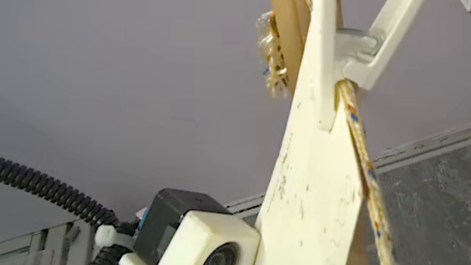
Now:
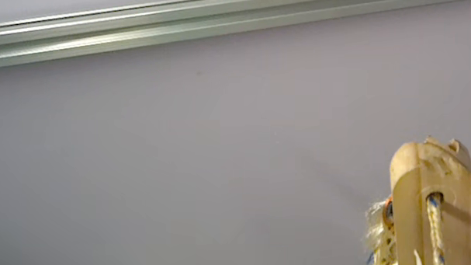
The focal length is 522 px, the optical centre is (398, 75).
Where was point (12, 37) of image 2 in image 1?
out of view
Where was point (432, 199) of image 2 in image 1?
out of view
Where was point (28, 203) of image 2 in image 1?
out of view
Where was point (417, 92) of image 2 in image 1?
out of view
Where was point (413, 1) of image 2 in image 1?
out of view
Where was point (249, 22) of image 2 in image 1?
out of view
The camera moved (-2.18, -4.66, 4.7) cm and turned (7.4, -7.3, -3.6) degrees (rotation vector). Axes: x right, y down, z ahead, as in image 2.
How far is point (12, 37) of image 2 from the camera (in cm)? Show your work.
Same point in image 1: out of view, so can't triangulate
Depth by eye ≈ 43.9 cm
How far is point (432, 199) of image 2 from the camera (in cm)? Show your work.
Same point in image 1: out of view, so can't triangulate
Depth by eye ≈ 16.6 cm
